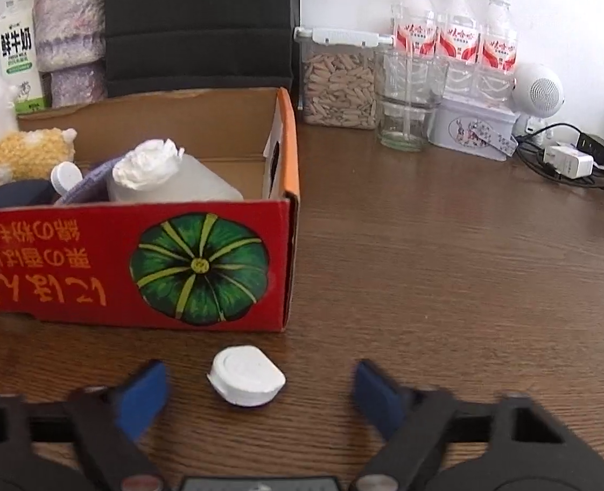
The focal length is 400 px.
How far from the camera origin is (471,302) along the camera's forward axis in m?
0.215

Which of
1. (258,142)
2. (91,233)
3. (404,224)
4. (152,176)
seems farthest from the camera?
(258,142)

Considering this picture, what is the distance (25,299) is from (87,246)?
0.191 ft

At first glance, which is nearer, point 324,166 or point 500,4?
point 324,166

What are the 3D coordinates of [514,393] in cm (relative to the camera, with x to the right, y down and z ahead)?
(10.2, 6.7, 16.0)

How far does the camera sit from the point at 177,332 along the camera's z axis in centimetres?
18.2

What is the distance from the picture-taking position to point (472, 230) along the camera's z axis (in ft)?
0.953

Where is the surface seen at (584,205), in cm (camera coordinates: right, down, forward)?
(31.8, -5.0, 36.6)

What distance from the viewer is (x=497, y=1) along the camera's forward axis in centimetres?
43.6

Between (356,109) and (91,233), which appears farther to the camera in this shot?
(356,109)

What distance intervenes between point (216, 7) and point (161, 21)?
75 mm

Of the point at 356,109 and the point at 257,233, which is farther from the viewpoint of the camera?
the point at 356,109

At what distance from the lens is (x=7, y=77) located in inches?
18.84

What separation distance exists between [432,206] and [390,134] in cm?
15.2

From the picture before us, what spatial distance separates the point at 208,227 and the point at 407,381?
108mm

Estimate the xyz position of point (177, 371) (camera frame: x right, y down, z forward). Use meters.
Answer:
(-0.054, 0.055, 0.163)

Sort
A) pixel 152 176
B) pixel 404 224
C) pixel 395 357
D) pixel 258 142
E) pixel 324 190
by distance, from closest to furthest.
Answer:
pixel 395 357
pixel 152 176
pixel 404 224
pixel 324 190
pixel 258 142

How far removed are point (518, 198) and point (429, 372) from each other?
263 mm

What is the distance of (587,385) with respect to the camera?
163mm

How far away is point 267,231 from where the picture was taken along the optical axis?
15.3 centimetres

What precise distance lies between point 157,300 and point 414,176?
27.9cm

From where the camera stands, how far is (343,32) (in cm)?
42.0

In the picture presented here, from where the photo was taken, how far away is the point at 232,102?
0.337m
